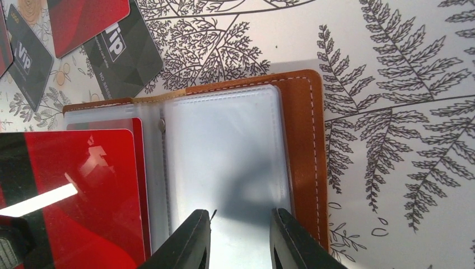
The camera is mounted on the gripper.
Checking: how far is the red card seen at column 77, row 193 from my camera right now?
10.7 centimetres
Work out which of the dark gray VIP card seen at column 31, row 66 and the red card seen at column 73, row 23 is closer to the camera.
the red card
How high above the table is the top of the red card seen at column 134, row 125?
1.5 centimetres
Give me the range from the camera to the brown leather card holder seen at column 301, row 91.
8.9 centimetres
